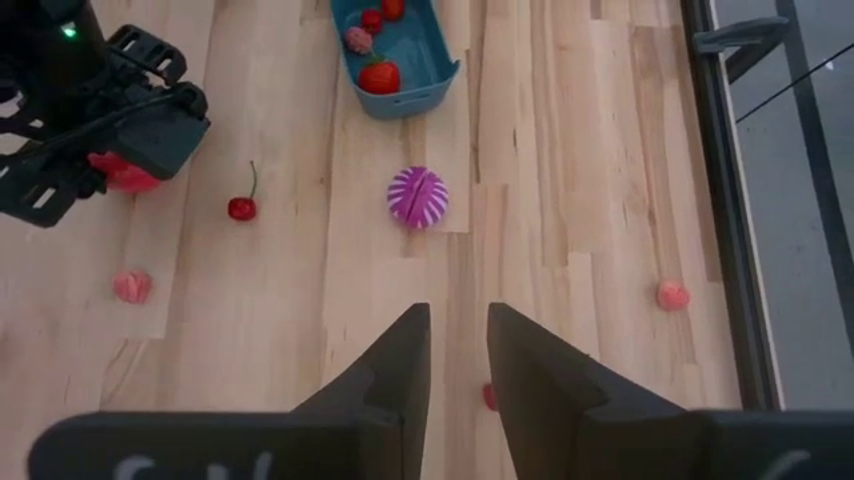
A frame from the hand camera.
[request] In the camera view, does sliding the cherry at pixel (242, 204) away from the purple-and-white ball at pixel (416, 198) mean moving it right or left?
[A] left [B] right
[reply] [A] left
[request] If the cherry at pixel (242, 204) is dragged toward the purple-and-white ball at pixel (416, 198), which side of the cherry at pixel (242, 204) trails, left or right?
[A] left [B] right
[reply] [A] left
